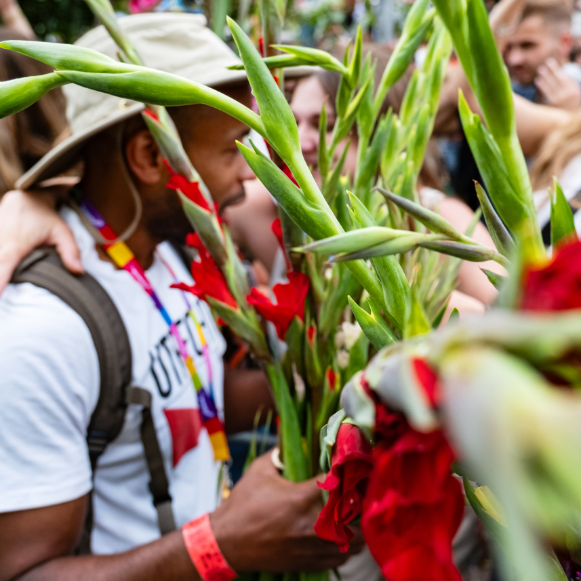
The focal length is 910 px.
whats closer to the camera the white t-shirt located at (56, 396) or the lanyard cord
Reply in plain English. Of the white t-shirt located at (56, 396) and the lanyard cord, the lower depth value goes to the white t-shirt.
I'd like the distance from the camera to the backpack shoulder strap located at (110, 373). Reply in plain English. The backpack shoulder strap located at (110, 373) has a depth from the camera of 101.3 cm.
